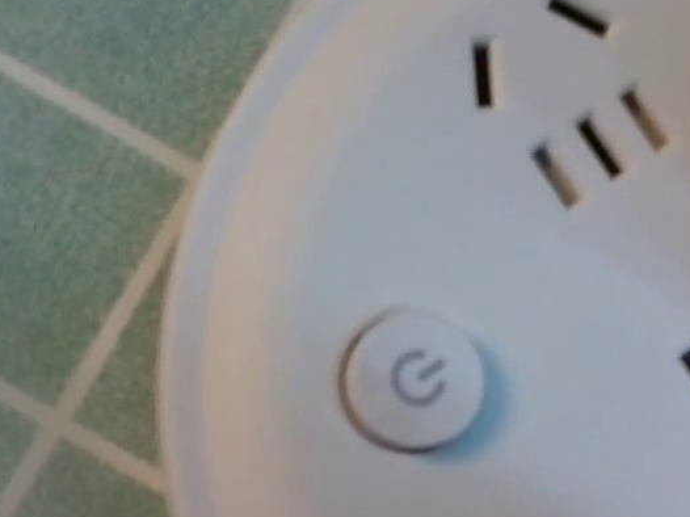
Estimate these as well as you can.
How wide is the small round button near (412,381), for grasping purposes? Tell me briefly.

The width of the small round button near (412,381) is 0.6 inches.

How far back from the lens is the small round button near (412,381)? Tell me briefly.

The distance from the camera to the small round button near (412,381) is 5.0 inches.

